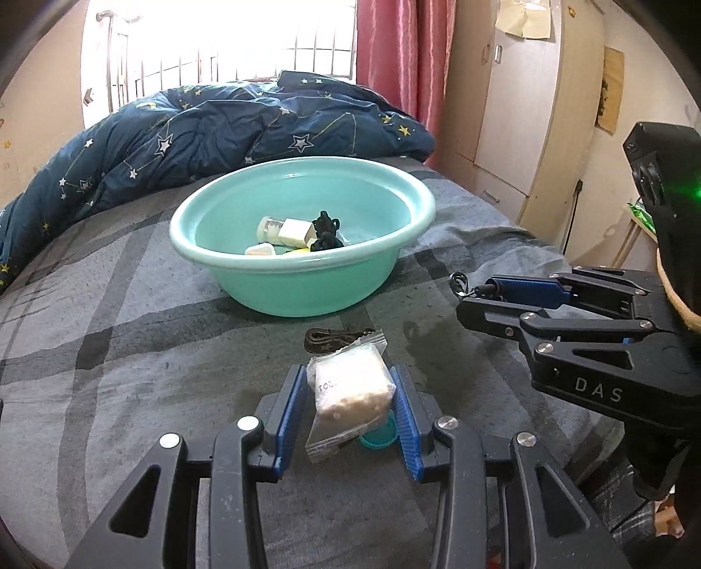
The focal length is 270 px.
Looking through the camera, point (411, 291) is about 11.0 in away.
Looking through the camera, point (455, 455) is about 2.4 in away.
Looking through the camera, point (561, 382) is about 2.9 in away.
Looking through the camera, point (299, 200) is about 14.2 in away.
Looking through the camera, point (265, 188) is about 13.4 in away.
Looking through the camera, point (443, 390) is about 7.8 in away.
